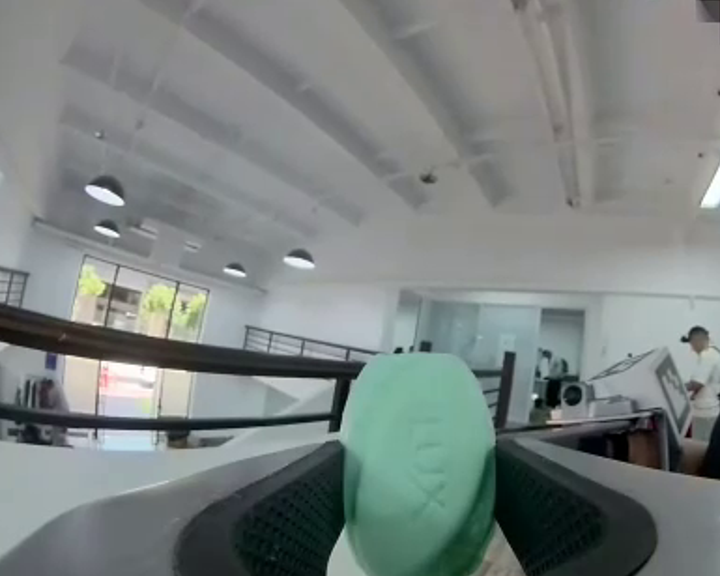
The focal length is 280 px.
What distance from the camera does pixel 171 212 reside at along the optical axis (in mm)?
6767

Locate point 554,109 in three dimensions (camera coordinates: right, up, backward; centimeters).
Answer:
(190.7, 191.0, -223.5)

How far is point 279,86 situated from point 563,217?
14.808ft

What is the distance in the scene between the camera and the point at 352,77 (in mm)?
3007

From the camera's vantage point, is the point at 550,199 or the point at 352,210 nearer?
the point at 550,199

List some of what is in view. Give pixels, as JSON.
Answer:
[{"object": "soap", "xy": [419, 464]}]

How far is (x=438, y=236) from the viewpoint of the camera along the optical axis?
5.300 metres

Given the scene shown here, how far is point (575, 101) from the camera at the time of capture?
192.9cm

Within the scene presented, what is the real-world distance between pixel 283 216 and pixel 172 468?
6.785m

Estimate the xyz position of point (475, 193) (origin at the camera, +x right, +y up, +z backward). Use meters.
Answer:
(1.969, 1.686, -4.547)

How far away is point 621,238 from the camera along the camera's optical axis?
9.943 feet

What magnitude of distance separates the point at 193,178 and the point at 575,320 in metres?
8.541

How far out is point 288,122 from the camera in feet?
13.040

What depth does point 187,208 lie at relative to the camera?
6.759 m

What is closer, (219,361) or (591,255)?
(219,361)

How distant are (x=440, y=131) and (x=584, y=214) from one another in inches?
102.38

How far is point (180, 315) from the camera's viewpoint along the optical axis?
7.719 metres

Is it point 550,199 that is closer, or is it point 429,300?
point 550,199
